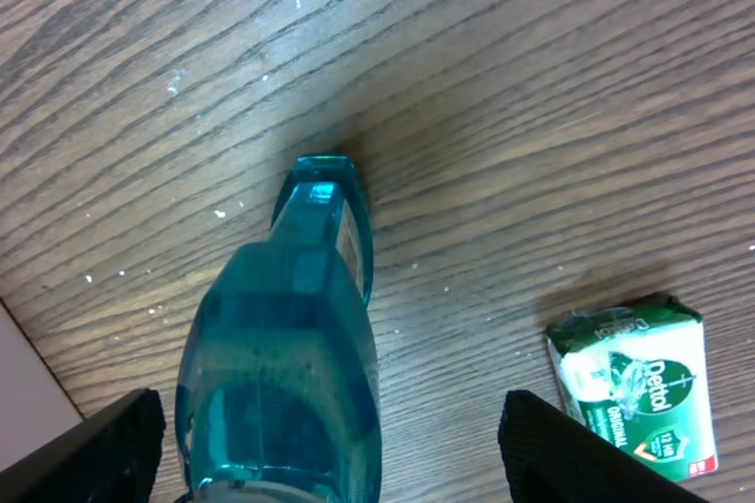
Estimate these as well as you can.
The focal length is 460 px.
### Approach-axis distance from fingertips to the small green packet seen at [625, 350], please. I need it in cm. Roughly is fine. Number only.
8

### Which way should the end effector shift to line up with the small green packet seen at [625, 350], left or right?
right

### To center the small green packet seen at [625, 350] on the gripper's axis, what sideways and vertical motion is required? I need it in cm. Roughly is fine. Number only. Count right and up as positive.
[12, -4]

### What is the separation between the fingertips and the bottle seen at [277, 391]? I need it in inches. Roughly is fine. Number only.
1

